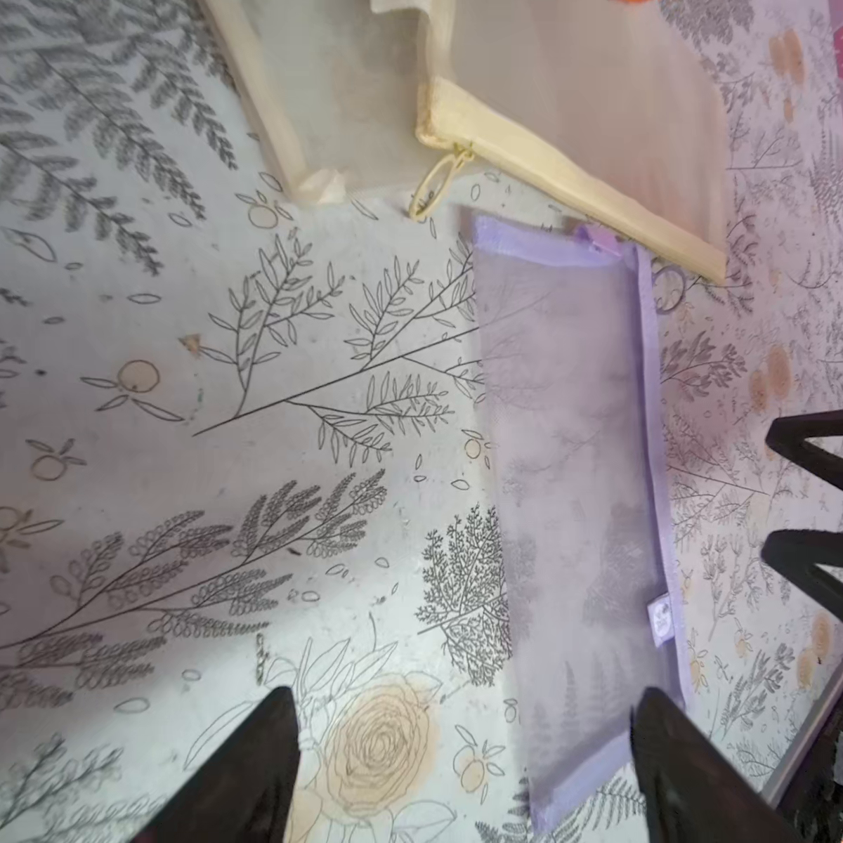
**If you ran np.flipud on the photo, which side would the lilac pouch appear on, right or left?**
right

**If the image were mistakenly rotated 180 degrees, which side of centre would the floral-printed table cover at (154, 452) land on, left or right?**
right

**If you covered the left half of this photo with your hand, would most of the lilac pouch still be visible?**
yes

